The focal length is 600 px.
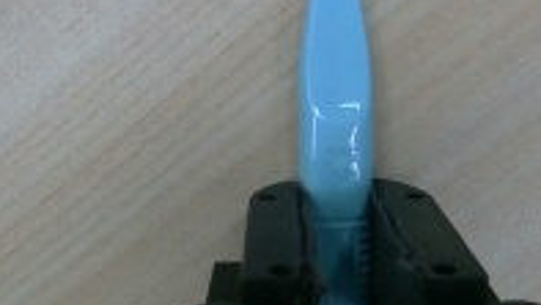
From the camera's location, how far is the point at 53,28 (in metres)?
0.101

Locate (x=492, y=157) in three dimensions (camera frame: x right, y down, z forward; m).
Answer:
(0.039, 0.001, 0.103)

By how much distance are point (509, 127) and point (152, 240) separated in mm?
65

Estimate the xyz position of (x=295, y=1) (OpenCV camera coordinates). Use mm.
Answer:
(4, -25, 100)

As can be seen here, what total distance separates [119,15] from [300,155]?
39 mm

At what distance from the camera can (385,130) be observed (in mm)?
98

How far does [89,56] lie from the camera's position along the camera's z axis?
10.1 centimetres

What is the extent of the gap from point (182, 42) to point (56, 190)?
0.112 feet

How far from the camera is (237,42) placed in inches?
3.97

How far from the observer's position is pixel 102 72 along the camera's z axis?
102mm

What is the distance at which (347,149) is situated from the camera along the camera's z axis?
86 mm

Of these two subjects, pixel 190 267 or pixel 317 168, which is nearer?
pixel 317 168

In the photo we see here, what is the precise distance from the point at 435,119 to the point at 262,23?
3.4cm

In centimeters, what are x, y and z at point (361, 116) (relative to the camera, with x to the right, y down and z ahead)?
(1.4, -0.5, 9.3)

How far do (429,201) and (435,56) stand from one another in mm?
26

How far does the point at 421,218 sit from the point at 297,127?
0.025 metres

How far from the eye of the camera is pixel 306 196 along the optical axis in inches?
3.45

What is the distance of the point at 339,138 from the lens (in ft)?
0.284

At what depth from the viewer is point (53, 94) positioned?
102 mm
